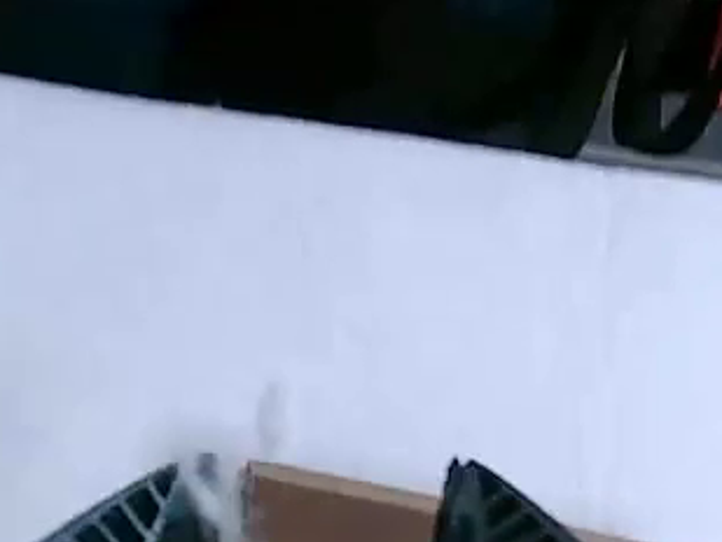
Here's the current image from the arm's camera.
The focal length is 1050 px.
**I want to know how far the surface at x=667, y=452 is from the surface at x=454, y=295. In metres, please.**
About 0.080 m.

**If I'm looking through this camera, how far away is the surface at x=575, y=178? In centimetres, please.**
That's 36.2 cm.

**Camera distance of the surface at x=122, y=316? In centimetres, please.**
Maybe 32.5 cm.

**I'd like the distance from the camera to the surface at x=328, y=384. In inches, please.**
12.7 in or so.

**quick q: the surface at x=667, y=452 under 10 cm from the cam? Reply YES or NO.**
NO.

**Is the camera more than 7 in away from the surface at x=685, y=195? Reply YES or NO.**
YES.

